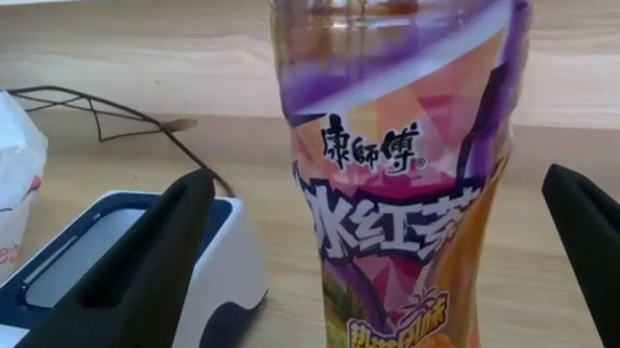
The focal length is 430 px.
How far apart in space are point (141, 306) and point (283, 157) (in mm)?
366

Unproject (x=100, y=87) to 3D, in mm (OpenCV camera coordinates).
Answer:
(-296, -123, 645)

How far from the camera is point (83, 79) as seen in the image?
651 millimetres

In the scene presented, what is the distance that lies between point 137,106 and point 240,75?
18.2 centimetres

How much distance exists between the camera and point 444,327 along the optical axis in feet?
0.40

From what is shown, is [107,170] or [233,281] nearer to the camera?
[233,281]

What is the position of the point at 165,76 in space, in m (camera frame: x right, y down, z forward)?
(-0.190, -0.128, 0.596)

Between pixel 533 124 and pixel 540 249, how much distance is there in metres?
0.21

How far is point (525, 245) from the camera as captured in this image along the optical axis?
26.9cm

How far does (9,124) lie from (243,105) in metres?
0.30

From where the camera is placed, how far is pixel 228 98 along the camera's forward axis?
57.5 cm

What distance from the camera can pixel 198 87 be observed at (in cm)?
58.5

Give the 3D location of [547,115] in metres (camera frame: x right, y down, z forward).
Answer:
(0.245, -0.060, 0.420)

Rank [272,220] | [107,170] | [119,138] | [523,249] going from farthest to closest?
[119,138], [107,170], [272,220], [523,249]

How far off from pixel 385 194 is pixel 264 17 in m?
0.45

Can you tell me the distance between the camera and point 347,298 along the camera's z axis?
4.65 inches

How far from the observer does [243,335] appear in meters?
0.23

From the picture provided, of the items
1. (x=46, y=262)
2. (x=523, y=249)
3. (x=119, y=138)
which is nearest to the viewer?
(x=46, y=262)

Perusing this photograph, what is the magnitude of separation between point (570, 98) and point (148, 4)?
496 millimetres

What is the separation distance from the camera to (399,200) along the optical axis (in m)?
0.09

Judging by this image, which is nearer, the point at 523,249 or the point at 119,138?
the point at 523,249

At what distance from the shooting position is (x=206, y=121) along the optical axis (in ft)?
1.88
